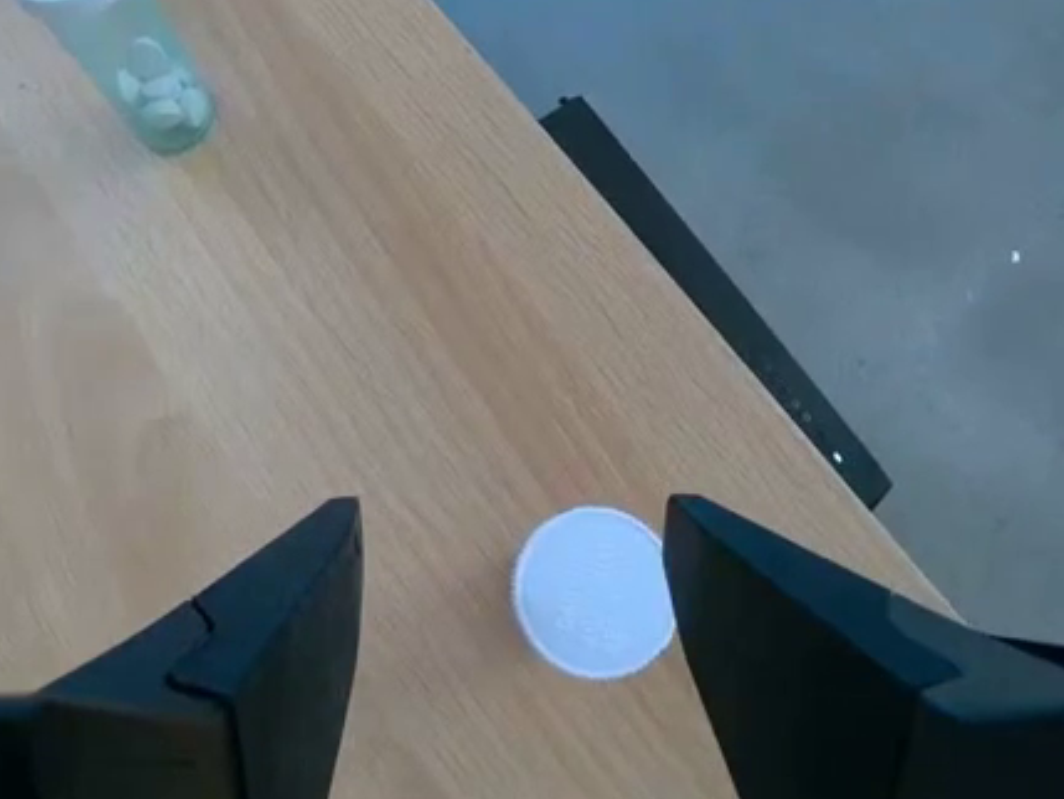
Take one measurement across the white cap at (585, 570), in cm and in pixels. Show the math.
Actual size ≈ 2.6 cm
Edges: (574, 507), (606, 677)
Size in the image = √((606 - 574)² + (677 - 507)²) = 173 px
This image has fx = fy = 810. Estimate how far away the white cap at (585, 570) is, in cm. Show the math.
Depth = focal length × actual size / size in the image = 810 × 2.6 / 173 = 12.2 cm
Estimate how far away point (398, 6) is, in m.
0.226
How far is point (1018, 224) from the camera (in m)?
1.199
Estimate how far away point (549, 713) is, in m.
0.180
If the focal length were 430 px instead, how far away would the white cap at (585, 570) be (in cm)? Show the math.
Depth = focal length × actual size / size in the image = 430 × 2.6 / 173 = 6.5 cm
